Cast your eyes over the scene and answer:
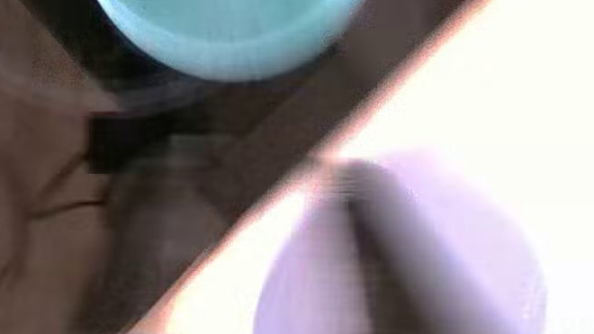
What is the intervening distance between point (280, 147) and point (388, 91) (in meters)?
0.06

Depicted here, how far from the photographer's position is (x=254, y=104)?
293mm

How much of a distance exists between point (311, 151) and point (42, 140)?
134 millimetres

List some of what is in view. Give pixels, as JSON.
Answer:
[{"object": "grey-blue plate", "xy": [302, 325]}]

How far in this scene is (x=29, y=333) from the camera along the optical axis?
0.908 feet

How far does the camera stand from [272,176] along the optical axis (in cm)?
30.0

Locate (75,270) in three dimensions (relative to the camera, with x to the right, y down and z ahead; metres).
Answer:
(-0.111, 0.052, 0.279)

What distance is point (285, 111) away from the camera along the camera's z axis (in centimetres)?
29.8

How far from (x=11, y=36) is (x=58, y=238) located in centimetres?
10.0

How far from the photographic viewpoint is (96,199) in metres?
0.28

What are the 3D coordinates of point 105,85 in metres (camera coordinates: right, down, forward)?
(-0.092, -0.039, 0.274)

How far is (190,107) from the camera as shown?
28.5 cm

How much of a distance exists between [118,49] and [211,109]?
53mm

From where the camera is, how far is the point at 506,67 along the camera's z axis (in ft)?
1.07

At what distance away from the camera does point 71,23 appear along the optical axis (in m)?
0.27
